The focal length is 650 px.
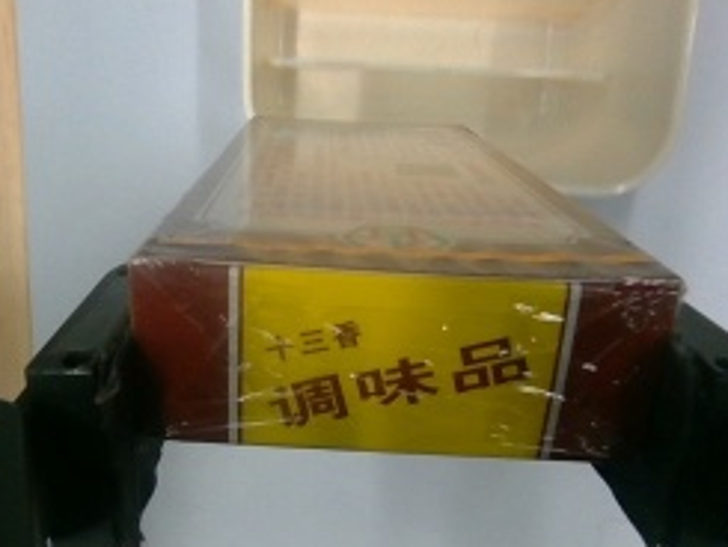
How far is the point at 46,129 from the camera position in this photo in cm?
28.4

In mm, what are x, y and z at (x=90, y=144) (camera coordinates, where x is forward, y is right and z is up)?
(288, -127, 60)

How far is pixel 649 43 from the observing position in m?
0.223

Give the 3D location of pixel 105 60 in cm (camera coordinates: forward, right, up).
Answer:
(28.0, -11.7, 9.6)

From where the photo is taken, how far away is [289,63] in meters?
0.286

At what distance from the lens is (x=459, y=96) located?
29.7 cm

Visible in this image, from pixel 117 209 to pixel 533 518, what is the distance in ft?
0.886

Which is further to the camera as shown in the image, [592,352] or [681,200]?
[681,200]

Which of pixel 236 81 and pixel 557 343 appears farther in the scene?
pixel 236 81

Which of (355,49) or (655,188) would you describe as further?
(655,188)

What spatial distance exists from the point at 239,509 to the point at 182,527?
3.3 cm

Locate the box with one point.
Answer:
[399, 295]

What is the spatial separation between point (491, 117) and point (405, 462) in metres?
0.179

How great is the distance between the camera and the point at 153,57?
282 mm

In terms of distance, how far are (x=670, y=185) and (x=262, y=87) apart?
197 mm

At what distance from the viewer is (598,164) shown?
0.753 feet

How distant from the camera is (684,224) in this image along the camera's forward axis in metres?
0.322

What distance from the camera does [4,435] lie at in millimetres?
63
